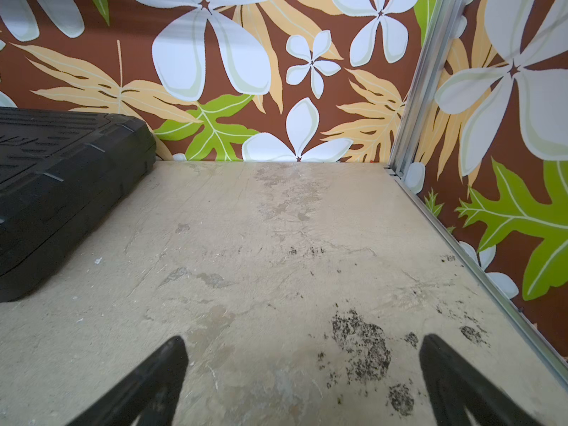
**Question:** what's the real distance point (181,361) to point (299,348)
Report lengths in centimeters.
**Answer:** 12.8 cm

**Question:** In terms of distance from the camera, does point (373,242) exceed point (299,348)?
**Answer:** yes

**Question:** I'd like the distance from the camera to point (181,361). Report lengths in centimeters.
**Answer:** 9.6 cm

